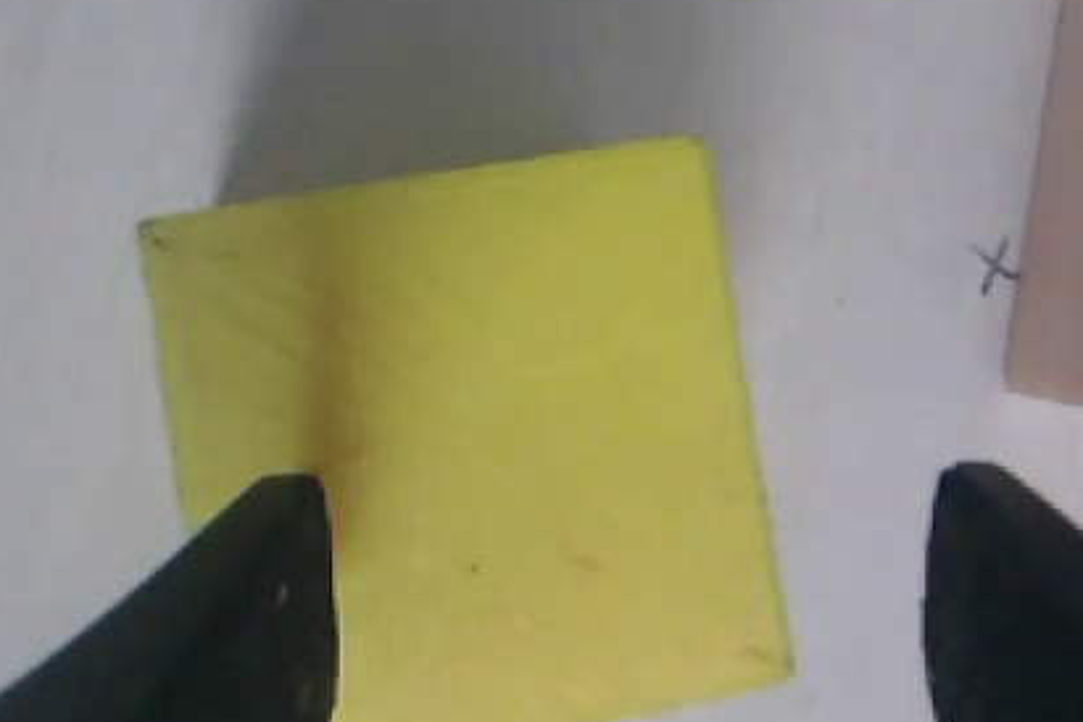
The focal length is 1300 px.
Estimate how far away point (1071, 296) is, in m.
0.195
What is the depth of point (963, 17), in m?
0.213
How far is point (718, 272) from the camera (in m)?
0.142
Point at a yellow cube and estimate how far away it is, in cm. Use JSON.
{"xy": [494, 349], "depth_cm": 13.7}
